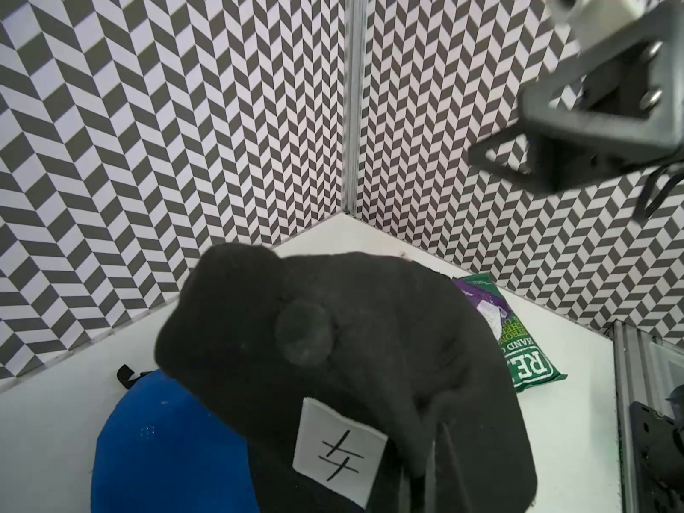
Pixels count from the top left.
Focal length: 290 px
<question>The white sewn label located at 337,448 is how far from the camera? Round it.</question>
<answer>3 in</answer>
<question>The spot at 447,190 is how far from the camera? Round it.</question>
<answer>25 in</answer>
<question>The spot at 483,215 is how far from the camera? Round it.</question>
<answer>24 in</answer>
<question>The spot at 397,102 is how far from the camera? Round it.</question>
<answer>26 in</answer>
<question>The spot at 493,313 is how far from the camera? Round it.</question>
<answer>18 in</answer>
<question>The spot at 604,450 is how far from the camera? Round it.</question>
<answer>13 in</answer>
